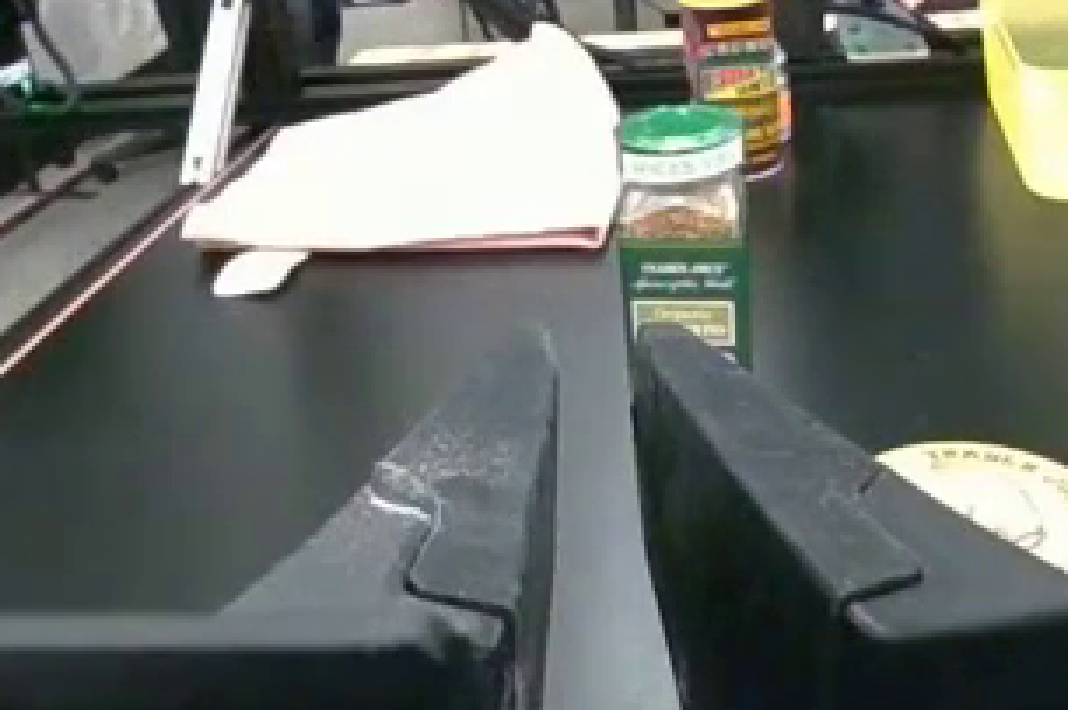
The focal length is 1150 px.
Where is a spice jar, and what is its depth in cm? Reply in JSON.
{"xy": [733, 57], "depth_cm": 59.6}
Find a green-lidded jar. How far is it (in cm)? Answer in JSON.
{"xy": [688, 264], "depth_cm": 38.7}
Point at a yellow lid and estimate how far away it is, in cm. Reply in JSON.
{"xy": [1020, 494], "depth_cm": 19.1}
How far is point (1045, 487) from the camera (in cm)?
19.4
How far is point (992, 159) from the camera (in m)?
0.60
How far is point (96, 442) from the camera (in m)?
0.45
